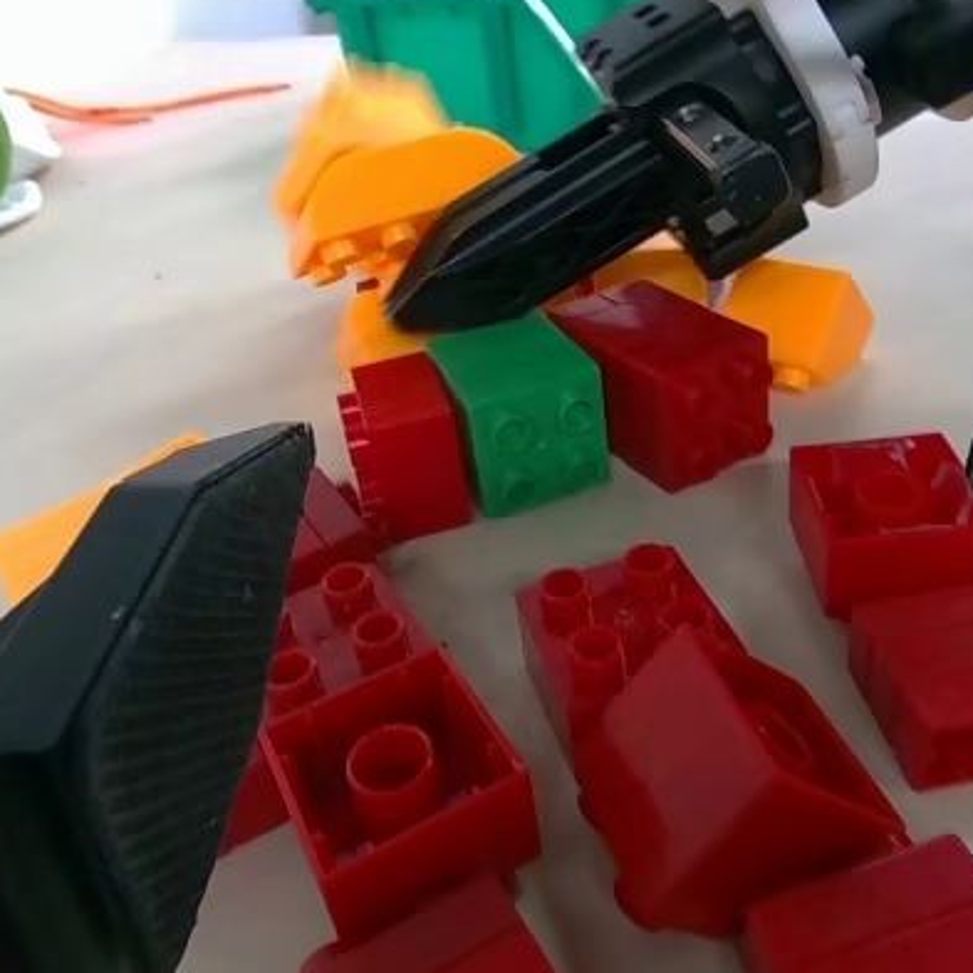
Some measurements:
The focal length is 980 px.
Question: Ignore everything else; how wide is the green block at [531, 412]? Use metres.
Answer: approx. 0.030 m

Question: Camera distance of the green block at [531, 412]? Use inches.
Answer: approx. 8.0 in

